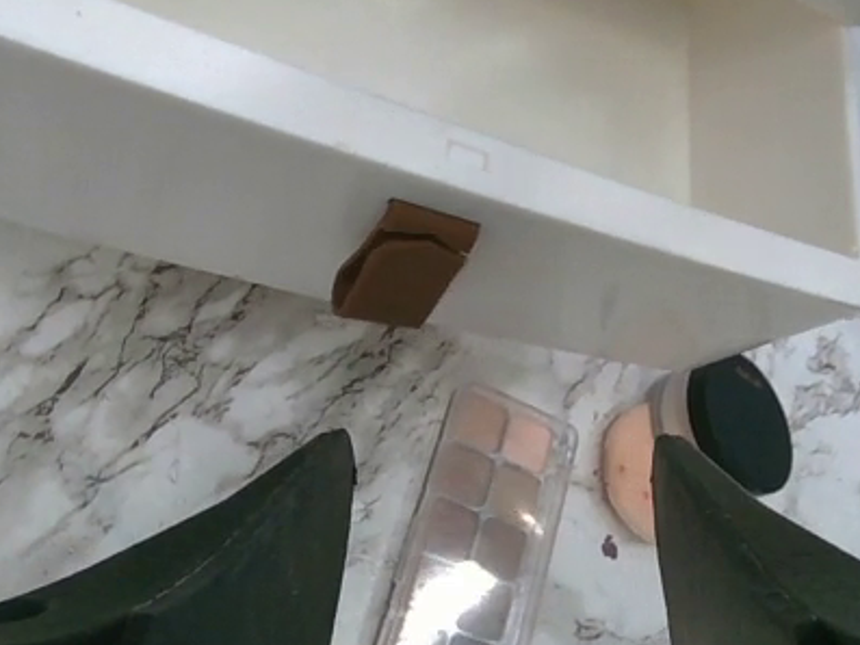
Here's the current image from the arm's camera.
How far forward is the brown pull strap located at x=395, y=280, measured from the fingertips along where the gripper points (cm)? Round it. 5 centimetres
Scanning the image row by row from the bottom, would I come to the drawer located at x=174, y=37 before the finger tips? no
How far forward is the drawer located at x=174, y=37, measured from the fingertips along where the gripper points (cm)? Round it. 5 centimetres
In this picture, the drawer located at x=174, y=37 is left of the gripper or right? left
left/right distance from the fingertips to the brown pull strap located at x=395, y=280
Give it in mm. left 24 millimetres
